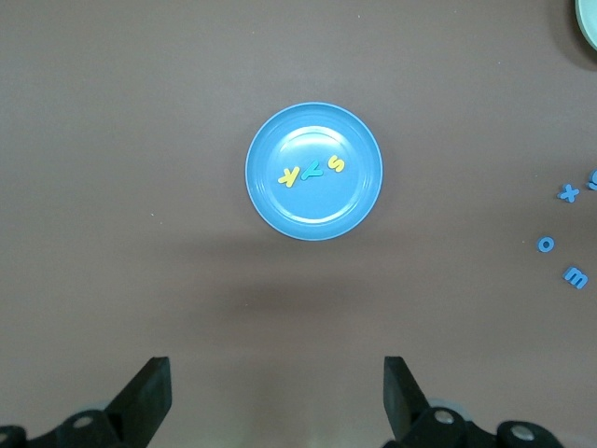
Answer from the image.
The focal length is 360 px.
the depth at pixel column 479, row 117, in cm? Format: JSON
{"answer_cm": 53.7}
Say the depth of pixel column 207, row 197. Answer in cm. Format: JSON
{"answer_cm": 54.5}
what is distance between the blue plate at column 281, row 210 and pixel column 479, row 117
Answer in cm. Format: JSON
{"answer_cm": 32.8}
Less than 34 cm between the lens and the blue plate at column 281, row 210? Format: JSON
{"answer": false}
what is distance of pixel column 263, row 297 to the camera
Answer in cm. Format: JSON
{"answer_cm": 57.8}
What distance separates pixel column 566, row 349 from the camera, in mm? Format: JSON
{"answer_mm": 614}
